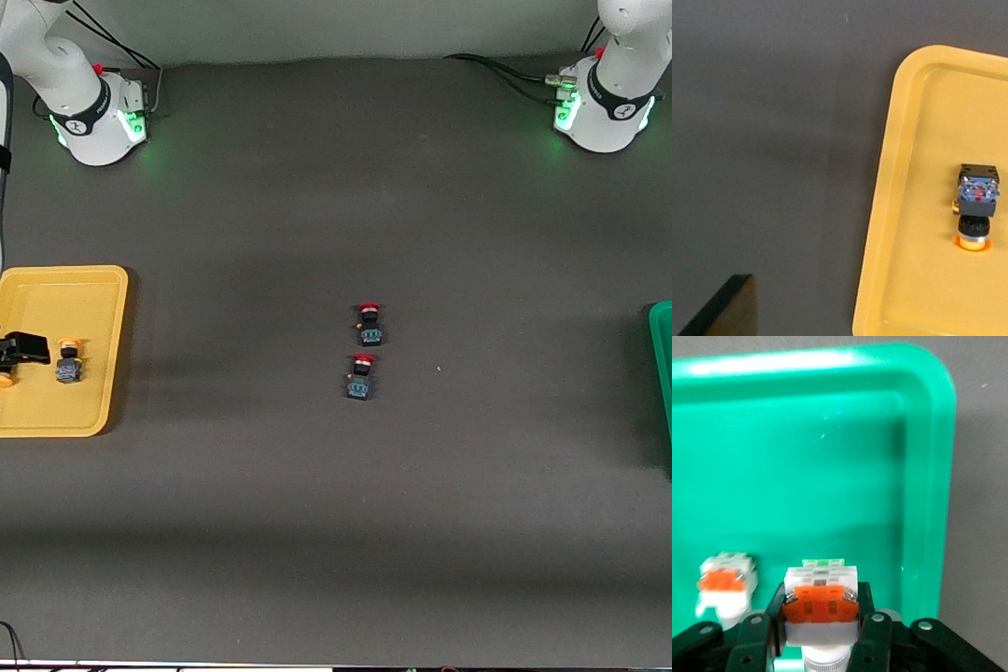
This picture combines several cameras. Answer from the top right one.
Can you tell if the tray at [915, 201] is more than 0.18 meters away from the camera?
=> yes
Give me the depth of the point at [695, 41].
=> 0.423 meters
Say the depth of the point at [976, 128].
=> 0.389 meters
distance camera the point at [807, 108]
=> 0.423 meters
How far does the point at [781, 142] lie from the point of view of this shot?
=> 0.442 meters
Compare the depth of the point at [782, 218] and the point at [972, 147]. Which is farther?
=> the point at [782, 218]
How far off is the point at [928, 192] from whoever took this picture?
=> 0.424 meters
